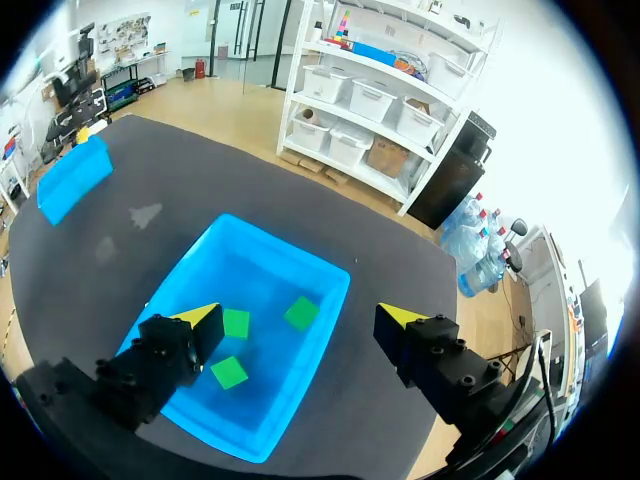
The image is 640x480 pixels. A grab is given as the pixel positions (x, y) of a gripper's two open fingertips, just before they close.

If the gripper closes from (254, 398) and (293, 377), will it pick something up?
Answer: No

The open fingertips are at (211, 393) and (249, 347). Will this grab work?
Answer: Yes

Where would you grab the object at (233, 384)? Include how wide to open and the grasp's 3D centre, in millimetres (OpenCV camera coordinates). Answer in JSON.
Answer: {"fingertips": [[213, 381], [251, 361]], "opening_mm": 53, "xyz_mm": [-84, 156, 190]}

